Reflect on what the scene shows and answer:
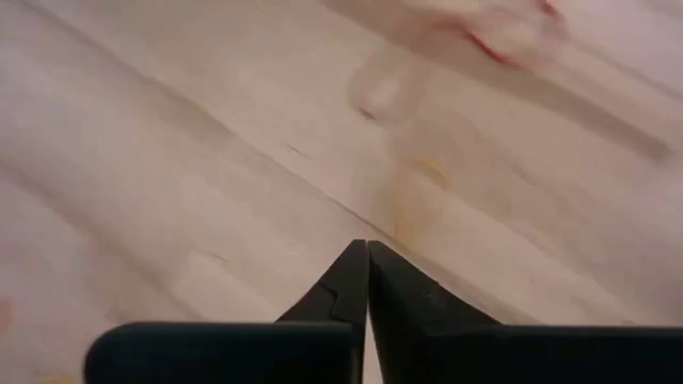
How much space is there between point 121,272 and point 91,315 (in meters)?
0.049

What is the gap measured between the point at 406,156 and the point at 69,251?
0.953 feet

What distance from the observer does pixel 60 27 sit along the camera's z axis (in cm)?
28.7

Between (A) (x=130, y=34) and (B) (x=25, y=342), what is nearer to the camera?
(A) (x=130, y=34)

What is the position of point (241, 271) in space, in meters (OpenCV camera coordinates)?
(-0.074, 0.059, 0.262)

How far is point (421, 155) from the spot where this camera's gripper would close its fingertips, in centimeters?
14.0

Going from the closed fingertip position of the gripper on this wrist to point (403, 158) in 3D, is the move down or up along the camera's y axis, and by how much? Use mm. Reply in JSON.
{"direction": "up", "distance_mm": 43}

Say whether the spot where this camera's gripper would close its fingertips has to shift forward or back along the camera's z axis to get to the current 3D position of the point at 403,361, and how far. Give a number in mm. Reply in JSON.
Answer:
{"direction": "back", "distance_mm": 44}

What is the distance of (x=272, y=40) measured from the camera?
251 millimetres

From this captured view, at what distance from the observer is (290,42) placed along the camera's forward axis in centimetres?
24.9

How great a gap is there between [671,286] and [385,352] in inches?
9.08

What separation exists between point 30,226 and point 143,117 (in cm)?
14.6

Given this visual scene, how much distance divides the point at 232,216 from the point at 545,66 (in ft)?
0.782

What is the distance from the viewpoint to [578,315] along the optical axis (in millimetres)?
218

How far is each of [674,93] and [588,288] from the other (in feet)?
0.421

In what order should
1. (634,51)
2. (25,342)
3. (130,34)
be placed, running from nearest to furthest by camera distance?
(634,51) < (130,34) < (25,342)

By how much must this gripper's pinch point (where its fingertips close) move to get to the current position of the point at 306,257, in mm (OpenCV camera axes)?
(-34, 28, 142)

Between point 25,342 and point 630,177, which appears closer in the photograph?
point 630,177

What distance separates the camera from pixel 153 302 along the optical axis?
277 mm

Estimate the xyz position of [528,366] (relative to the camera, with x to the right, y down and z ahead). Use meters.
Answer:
(0.019, 0.017, 0.035)

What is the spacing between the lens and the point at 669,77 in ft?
0.673

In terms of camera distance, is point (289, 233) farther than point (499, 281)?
Yes

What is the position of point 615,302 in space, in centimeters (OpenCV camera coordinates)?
(17.3, 6.8, 21.4)

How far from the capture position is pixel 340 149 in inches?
9.62

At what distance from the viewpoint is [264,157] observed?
255 millimetres

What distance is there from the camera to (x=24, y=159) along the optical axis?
0.976 feet

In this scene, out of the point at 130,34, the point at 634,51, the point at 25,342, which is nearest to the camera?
the point at 634,51
